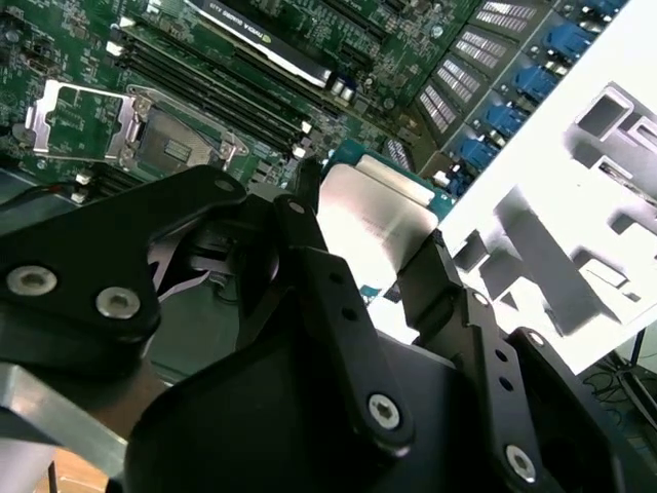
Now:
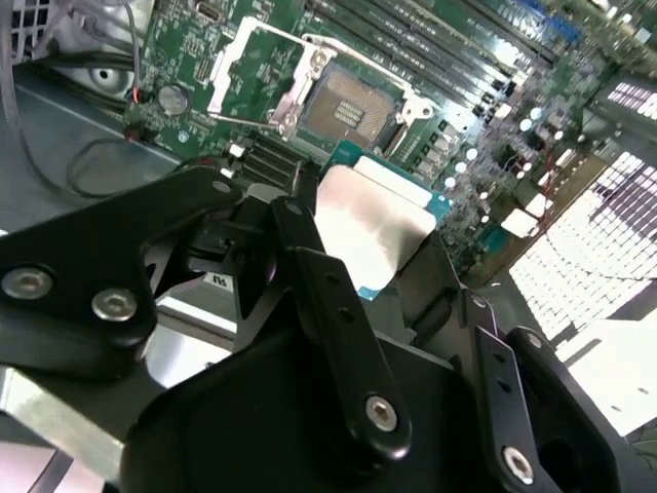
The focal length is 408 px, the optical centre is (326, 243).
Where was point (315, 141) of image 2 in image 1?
[153, 171]
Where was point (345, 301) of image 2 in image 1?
on the gripper
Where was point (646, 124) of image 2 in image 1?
hidden
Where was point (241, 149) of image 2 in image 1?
[86, 178]
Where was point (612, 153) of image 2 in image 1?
hidden
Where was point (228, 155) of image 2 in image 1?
[75, 183]
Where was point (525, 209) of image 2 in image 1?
hidden
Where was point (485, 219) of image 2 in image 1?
hidden
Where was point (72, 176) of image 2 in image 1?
out of view
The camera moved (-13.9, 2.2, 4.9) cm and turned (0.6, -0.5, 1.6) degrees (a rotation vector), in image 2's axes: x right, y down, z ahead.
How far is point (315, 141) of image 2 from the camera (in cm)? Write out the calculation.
In image 1: (153, 171)
Lens distortion: small
Without the rotation = (153, 171) rotated by (-0.6, 0.5, -1.6) degrees = (156, 180)
Parallax in x = 156 - 315 = -159 px
Pixels from centre = 156 - 326 = -170 px
Depth = (focal length * move right - pixels from centre * move ahead) / parallax = (408 * (-13.9) - (-170) * 4.9) / (-159) = (-5671.2 - (-833)) / (-159) = -4838.2 / (-159) = 30.4 cm
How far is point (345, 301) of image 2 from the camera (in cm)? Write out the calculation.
In image 1: it moves with the camera, so can't triangulate
Depth: about 8.4 cm
